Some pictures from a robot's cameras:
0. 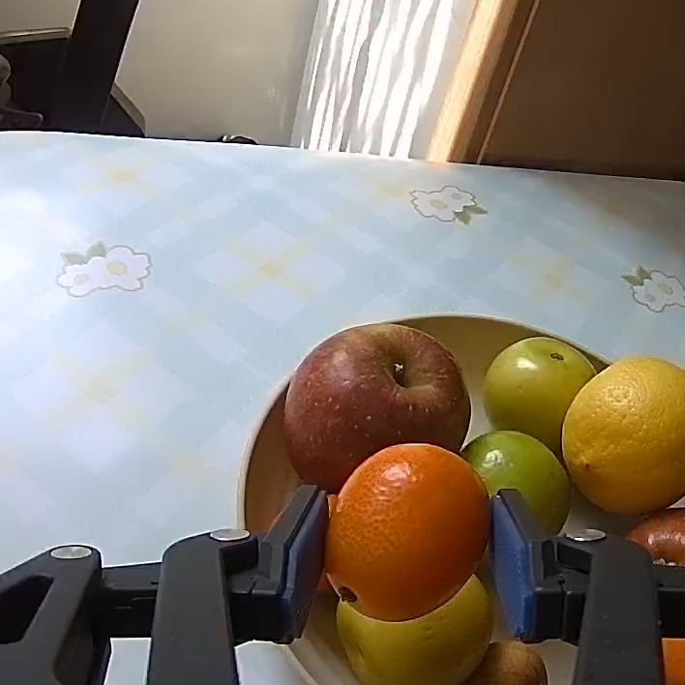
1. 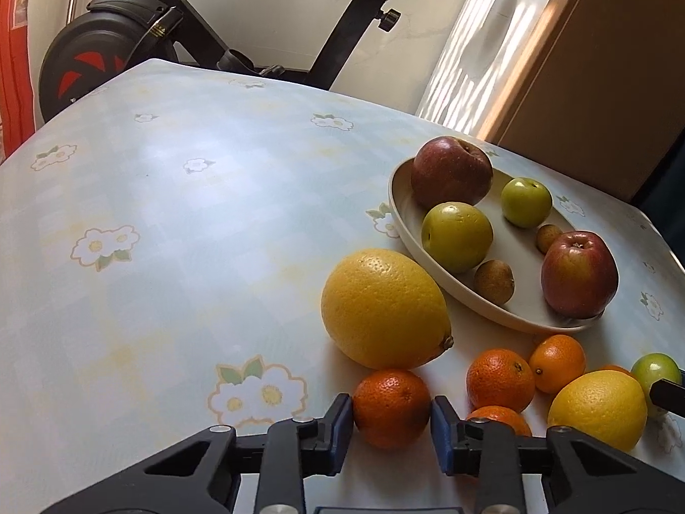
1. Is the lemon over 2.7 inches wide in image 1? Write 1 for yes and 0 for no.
0
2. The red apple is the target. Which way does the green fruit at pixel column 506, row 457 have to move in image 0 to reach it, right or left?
left
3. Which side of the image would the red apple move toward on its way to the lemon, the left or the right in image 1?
left
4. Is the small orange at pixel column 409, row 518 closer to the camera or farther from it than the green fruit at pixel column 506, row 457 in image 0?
closer
